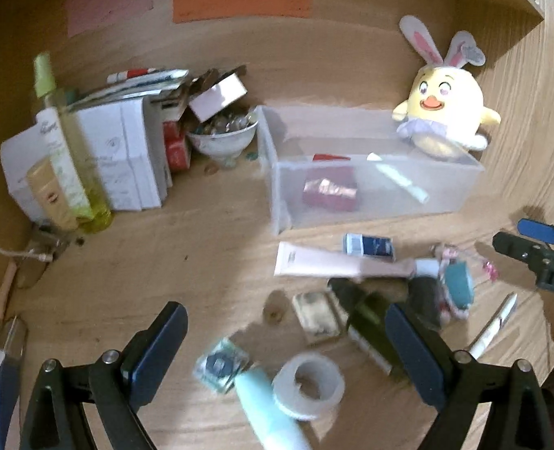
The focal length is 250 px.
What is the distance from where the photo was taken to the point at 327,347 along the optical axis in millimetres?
160

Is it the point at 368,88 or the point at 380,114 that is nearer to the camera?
the point at 380,114

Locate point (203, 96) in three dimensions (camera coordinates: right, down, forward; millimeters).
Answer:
(-96, -165, 284)

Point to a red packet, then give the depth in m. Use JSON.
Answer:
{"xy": [329, 191], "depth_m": 0.218}

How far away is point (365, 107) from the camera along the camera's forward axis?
418 mm

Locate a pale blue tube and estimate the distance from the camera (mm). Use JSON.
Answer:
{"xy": [272, 417], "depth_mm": 113}

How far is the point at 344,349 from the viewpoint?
6.22 inches

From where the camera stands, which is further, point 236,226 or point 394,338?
point 236,226

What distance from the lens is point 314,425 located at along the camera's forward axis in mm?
119

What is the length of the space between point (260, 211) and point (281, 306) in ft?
0.379

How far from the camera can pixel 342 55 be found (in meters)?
0.344

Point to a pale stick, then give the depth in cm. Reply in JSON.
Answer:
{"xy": [399, 177], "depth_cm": 21.8}

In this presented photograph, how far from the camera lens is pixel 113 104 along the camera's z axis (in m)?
0.185

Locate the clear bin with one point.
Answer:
(282, 198)

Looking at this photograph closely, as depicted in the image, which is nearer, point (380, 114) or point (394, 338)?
point (394, 338)

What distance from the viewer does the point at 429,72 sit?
0.313 meters

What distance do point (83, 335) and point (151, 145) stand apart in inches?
7.81

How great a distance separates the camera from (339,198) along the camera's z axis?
0.743 ft

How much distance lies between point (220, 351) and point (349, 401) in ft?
0.300

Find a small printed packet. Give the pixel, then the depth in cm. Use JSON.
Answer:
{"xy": [221, 366], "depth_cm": 13.9}

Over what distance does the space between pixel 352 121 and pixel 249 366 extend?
32.9cm

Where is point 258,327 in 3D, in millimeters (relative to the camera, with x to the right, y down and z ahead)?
(-14, 75, 173)

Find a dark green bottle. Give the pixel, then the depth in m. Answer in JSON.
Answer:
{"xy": [368, 330], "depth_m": 0.135}
